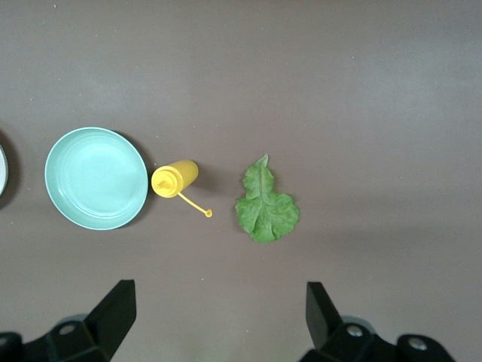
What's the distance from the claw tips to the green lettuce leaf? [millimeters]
402 millimeters
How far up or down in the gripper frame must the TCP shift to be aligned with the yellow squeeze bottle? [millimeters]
up 34 millimeters
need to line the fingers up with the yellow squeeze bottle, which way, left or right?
left
